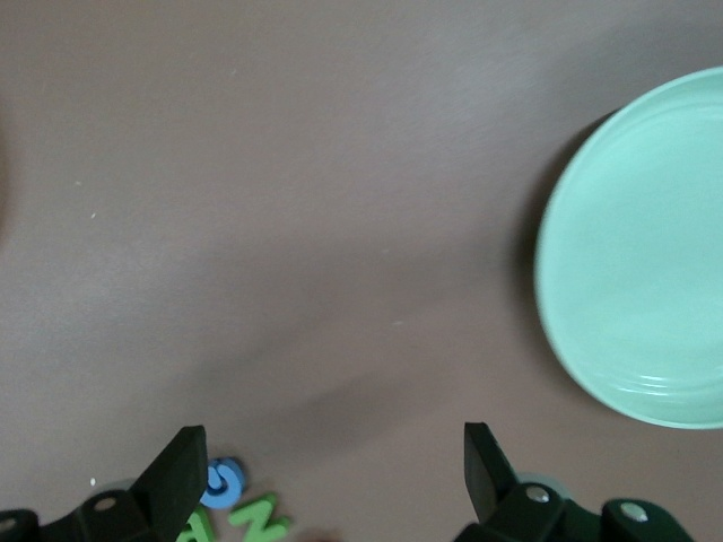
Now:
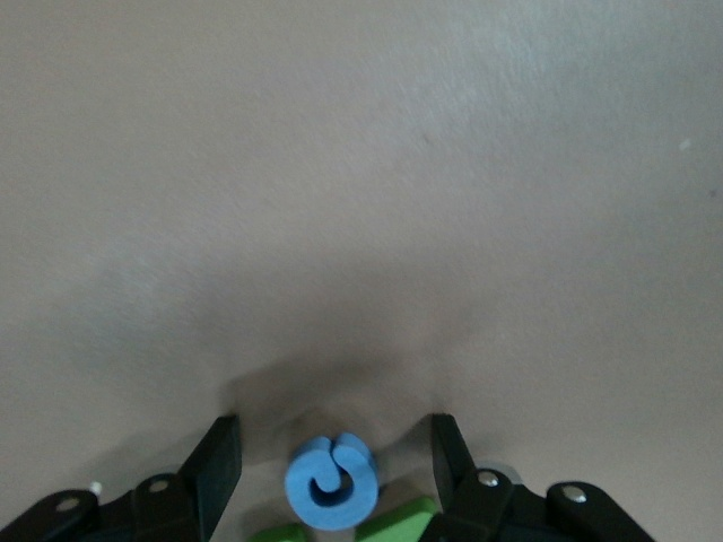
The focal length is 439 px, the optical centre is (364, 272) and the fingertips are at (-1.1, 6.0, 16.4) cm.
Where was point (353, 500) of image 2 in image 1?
[227, 493]
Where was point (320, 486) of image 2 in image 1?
[210, 485]
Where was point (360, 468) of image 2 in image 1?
[231, 476]
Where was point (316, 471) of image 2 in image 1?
[208, 477]
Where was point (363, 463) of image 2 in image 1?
[232, 474]
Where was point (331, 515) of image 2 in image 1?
[217, 500]
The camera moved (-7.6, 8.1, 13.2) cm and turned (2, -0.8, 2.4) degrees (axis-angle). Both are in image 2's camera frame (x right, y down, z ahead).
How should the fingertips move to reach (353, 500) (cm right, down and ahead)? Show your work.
Match in image 1: (227, 493)
Lens distortion: small
Corrected for the turn = (227, 493) rotated by (-2, 0.8, -2.4) degrees = (241, 517)
Parallax in x = 241 - 353 = -112 px
Pixels from centre = 241 - 364 = -123 px
Depth = (focal length · move right - pixels from centre · move ahead) / parallax = (439 · (-7.6) - (-123) · 13.2) / (-112) = (-3336.4 - (-1623.6)) / (-112) = -1712.8 / (-112) = 15.3 cm
Right of the camera = (x - centre x) · depth / focal length = (353 - 364) · 15.3 / 439 = -0.4 cm
Down from the camera = (y - centre y) · depth / focal length = (500 - 272) · 15.3 / 439 = 7.9 cm
From the fingertips = (right, down, depth) - fingertips = (-0.4, 7.9, 15.3) - (-1.1, 6.0, 16.4) = (0.7, 1.9, -1.1) cm
Between the fingers? no
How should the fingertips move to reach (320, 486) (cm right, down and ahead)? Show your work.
Match in image 1: (210, 485)
Lens distortion: small
Corrected for the turn = (210, 485) rotated by (-2, 0.8, -2.4) degrees = (224, 509)
Parallax in x = 224 - 320 = -96 px
Pixels from centre = 224 - 364 = -140 px
Depth = (focal length · move right - pixels from centre · move ahead) / parallax = (439 · (-7.6) - (-140) · 13.2) / (-96) = (-3336.4 - (-1848)) / (-96) = -1488.4 / (-96) = 15.5 cm
Right of the camera = (x - centre x) · depth / focal length = (320 - 364) · 15.5 / 439 = -1.6 cm
Down from the camera = (y - centre y) · depth / focal length = (486 - 272) · 15.5 / 439 = 7.6 cm
From the fingertips = (right, down, depth) - fingertips = (-1.6, 7.6, 15.5) - (-1.1, 6.0, 16.4) = (-0.5, 1.6, -0.9) cm
Between the fingers? maybe
